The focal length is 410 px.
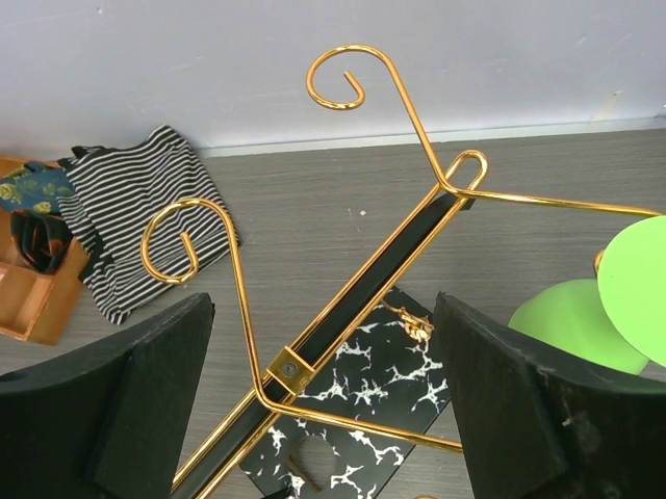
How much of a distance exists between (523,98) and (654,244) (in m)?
0.382

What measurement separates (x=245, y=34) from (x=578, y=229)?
17.41 inches

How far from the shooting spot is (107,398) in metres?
0.080

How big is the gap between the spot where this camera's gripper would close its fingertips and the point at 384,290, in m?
0.071

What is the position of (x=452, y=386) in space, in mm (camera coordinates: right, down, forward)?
(39, 42, 129)

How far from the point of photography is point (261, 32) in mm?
453

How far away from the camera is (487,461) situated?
10.1cm

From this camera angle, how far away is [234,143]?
0.640m

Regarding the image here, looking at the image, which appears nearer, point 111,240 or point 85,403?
point 85,403

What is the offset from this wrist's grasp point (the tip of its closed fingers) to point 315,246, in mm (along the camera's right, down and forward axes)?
(-13, -27, 388)

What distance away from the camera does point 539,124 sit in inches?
21.33

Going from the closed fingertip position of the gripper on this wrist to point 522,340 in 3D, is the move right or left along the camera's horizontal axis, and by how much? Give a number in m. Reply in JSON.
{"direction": "right", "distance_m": 0.049}

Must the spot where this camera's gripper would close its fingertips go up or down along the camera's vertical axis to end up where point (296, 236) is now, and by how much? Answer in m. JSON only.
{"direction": "up", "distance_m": 0.042}

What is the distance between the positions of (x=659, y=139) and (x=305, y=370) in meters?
0.540

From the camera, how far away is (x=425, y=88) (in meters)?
0.507

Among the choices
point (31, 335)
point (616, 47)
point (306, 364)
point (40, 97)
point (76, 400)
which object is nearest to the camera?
point (76, 400)

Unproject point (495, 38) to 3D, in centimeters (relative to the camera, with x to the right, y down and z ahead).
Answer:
(18.0, -23.0, 43.3)

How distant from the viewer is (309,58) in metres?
0.479

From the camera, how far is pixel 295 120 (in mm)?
581

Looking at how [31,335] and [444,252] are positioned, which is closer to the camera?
[444,252]

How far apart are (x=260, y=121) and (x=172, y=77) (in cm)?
12.8

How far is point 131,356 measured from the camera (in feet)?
0.293

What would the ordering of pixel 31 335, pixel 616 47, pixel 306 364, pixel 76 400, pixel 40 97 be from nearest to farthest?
pixel 76 400 → pixel 306 364 → pixel 616 47 → pixel 31 335 → pixel 40 97

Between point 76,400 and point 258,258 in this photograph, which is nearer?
point 76,400

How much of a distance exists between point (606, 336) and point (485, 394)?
0.598 ft

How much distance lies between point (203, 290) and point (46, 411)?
1.653 ft

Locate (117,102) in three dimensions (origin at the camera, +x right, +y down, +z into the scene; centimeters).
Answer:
(-30.0, -21.7, 57.8)
